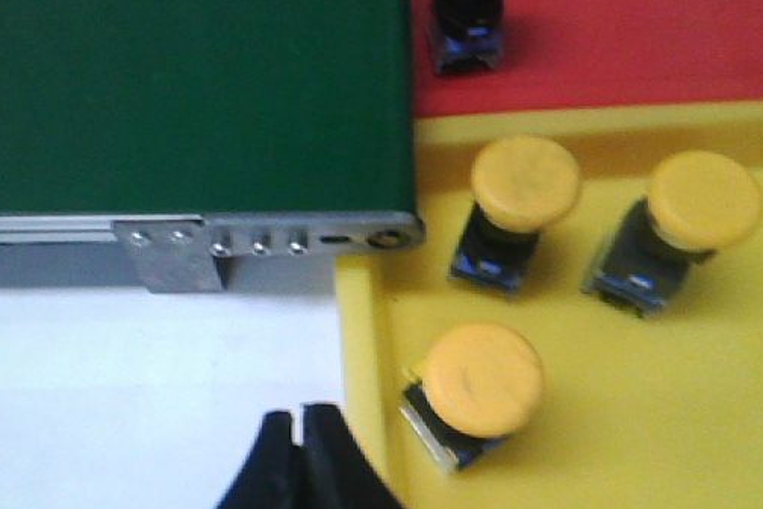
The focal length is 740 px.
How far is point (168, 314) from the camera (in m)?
0.33
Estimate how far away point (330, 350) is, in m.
0.32
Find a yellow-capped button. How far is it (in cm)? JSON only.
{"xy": [527, 181], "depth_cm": 26.0}
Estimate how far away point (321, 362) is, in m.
0.32
